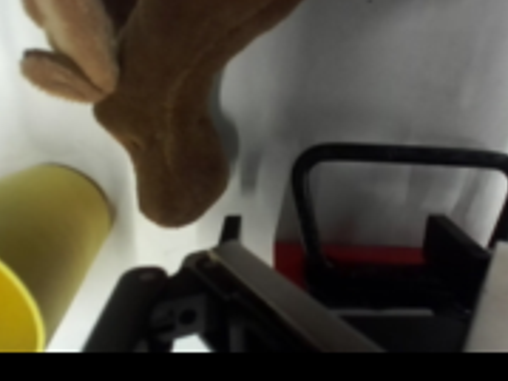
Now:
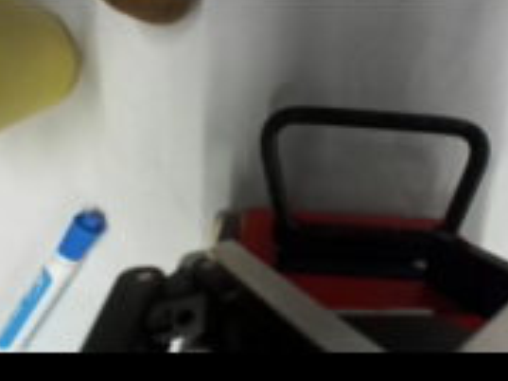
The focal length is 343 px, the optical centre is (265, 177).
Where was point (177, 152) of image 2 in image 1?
hidden
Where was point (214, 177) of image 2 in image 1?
hidden
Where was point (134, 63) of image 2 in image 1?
hidden
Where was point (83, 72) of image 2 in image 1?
[119, 225]
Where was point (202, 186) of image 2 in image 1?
hidden
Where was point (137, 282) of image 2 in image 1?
on the gripper
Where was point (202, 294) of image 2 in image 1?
on the gripper
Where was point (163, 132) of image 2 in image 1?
hidden
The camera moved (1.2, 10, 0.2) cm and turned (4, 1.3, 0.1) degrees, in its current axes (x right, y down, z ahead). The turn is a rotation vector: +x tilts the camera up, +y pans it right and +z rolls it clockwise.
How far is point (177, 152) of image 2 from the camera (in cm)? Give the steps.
In image 1: hidden, so can't triangulate
Estimated depth: about 20.3 cm
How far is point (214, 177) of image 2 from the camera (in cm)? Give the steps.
In image 1: hidden, so can't triangulate
Estimated depth: about 20.7 cm
